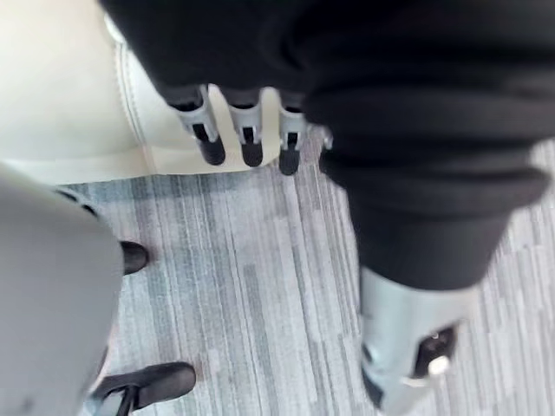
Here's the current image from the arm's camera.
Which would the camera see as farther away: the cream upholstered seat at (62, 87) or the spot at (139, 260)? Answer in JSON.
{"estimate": "spot at (139, 260)"}
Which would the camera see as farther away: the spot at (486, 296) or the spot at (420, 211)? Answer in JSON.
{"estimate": "spot at (486, 296)"}
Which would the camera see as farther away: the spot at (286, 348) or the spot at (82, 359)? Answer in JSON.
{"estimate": "spot at (286, 348)"}
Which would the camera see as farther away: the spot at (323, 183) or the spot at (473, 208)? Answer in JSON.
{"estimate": "spot at (323, 183)"}
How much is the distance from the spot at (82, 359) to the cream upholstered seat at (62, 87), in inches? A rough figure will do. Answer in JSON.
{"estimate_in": 7}
